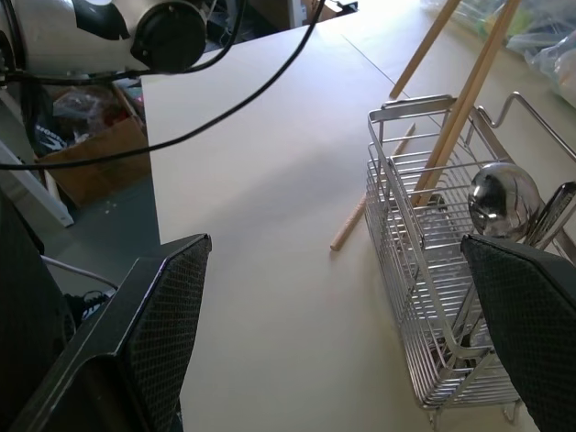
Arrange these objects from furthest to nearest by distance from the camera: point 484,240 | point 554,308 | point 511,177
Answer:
point 511,177, point 484,240, point 554,308

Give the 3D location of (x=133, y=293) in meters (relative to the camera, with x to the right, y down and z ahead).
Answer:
(-0.029, 0.014, 0.066)

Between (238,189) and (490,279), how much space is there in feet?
1.293

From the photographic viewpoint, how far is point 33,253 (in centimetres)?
28.6

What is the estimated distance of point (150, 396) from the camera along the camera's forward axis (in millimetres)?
63

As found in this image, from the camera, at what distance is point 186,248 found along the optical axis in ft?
0.285

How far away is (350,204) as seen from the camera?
423 millimetres

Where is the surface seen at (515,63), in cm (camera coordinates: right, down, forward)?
(35.1, -23.5, 55.9)

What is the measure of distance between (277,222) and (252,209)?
0.039 meters

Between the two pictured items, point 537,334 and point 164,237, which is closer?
point 537,334

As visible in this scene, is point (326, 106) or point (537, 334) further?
point (326, 106)

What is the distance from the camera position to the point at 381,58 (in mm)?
640

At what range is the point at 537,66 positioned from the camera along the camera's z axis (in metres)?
0.470

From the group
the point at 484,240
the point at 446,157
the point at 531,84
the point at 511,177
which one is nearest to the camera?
the point at 484,240

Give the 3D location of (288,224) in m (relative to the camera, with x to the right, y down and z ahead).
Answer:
(0.000, 0.009, 0.416)

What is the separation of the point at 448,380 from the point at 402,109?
19.8 centimetres

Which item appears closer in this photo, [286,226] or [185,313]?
[185,313]

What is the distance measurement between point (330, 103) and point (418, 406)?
0.434m

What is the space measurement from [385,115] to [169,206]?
0.293 m

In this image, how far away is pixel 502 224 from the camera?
0.701ft

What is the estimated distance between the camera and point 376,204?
0.343 meters

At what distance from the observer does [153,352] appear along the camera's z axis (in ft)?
0.210

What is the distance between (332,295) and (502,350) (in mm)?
269
